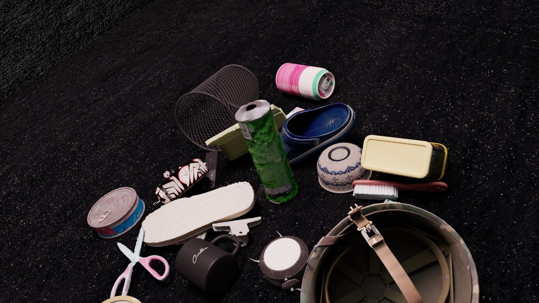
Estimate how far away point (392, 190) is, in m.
0.713
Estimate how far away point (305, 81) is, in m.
1.063
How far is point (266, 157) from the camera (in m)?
0.749
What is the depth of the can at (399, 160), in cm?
72.6
